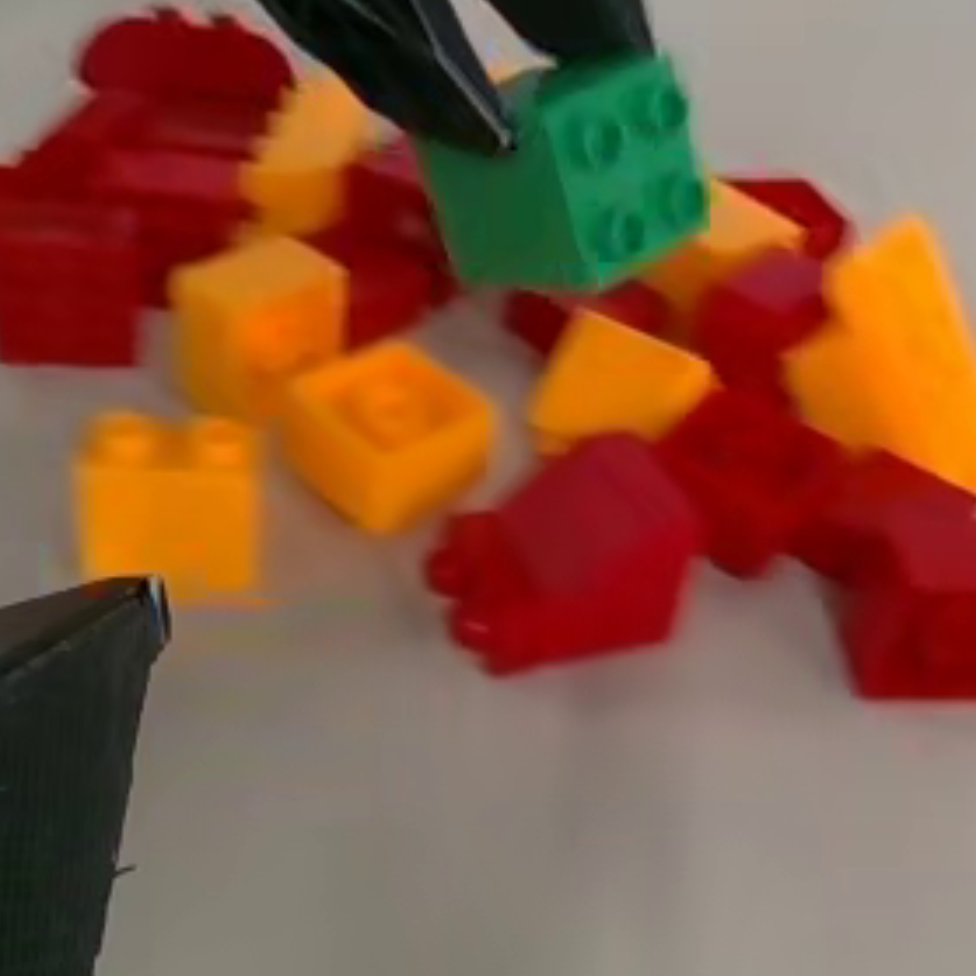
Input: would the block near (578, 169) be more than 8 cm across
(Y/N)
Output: N.
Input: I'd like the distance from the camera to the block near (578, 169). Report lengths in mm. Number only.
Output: 238
